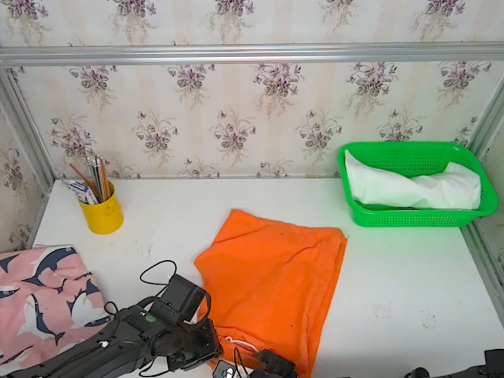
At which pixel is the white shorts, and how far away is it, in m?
(454, 185), 1.097 m
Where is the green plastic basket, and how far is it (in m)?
(411, 161), 1.228 m
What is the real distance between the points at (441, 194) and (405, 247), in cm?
16.4
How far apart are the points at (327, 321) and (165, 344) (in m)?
0.45
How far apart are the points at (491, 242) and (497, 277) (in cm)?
11.5
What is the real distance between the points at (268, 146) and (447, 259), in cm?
54.5
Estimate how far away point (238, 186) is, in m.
1.25
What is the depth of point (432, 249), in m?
1.08
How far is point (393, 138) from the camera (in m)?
1.19
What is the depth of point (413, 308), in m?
0.97
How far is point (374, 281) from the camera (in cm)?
101.7
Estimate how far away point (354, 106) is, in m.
1.11
